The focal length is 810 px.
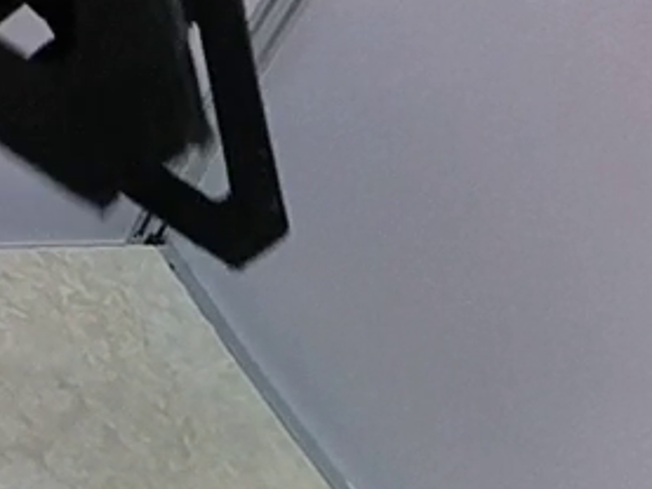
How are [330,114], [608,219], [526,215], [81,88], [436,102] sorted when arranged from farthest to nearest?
[330,114], [436,102], [526,215], [608,219], [81,88]

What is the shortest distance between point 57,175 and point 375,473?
2.217ft

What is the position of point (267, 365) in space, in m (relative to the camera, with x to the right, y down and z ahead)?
(-0.060, 0.122, 0.806)

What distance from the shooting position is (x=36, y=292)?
2.286ft

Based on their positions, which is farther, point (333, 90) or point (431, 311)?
point (333, 90)

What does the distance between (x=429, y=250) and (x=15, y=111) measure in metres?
0.615

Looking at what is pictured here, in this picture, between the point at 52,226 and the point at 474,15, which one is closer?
the point at 474,15

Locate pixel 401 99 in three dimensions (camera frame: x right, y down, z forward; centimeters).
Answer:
(6.6, -12.9, 70.6)

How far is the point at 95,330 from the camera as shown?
703 mm

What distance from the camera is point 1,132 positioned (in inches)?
3.29

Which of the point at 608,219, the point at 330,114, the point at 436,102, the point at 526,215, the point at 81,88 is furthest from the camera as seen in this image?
the point at 330,114

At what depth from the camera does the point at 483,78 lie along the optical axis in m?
0.655

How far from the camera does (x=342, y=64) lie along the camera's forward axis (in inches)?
29.47

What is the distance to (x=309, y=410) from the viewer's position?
0.769m

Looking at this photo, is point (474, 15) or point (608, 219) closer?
point (608, 219)

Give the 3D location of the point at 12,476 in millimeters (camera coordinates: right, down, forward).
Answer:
(-225, 160, 527)

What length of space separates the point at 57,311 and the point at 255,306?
0.209 meters

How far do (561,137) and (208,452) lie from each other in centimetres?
38.7

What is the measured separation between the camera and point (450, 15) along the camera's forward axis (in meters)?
0.676

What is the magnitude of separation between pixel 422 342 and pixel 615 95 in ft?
0.873

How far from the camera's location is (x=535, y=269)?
0.623m

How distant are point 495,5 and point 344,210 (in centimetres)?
23.2

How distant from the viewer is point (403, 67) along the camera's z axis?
70.5cm
